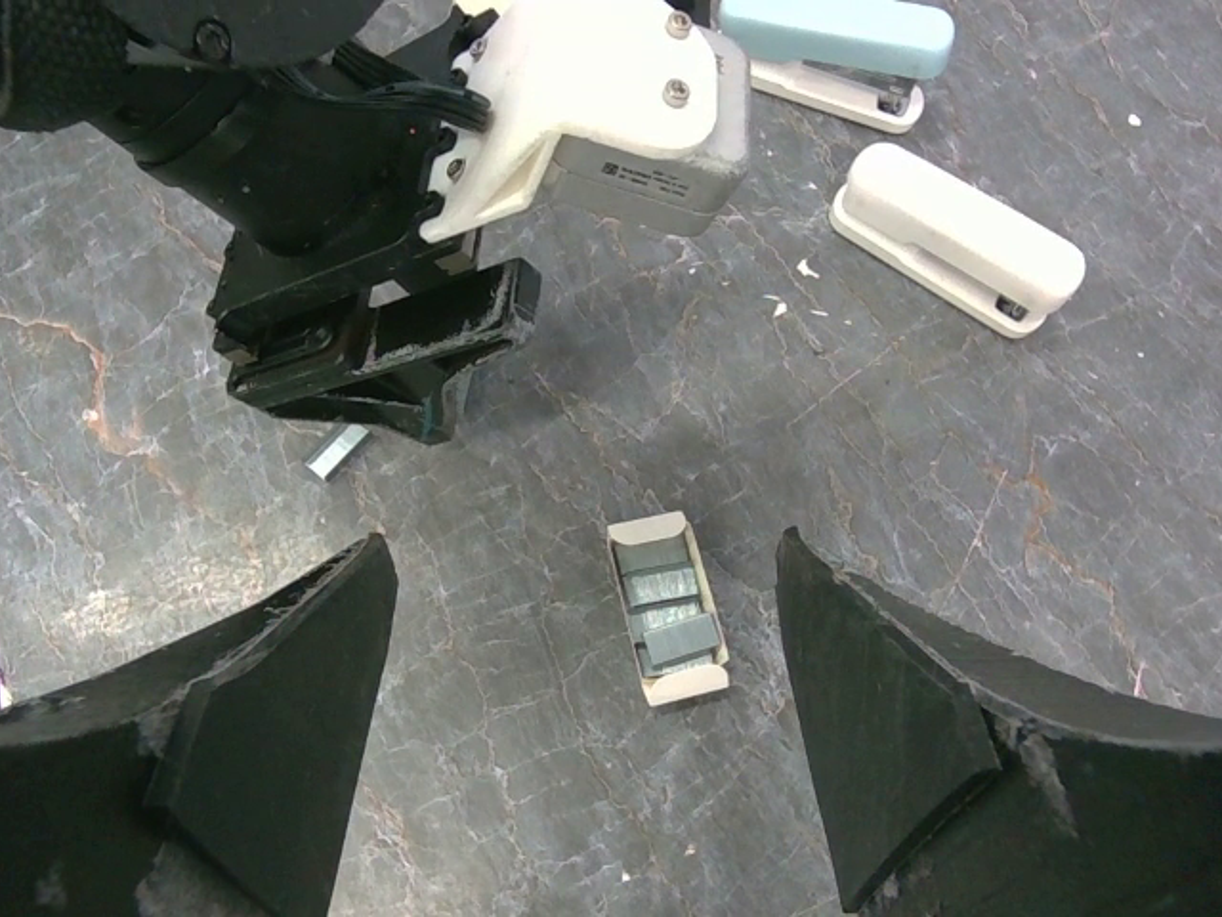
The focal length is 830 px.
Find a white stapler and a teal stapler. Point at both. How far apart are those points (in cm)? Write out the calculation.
White stapler: at (955, 234), depth ≈ 34.0 cm
Teal stapler: at (833, 48), depth ≈ 36.9 cm
Gap across the image ≈ 10.1 cm
Depth gap = 36.9 − 34.0 = 2.9 cm
Total distance = √(gap across the image² + depth gap²) = √(10.1² + 2.9²) = 10.5 cm
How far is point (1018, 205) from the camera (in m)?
0.392
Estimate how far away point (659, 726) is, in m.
0.301
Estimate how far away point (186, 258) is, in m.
0.352
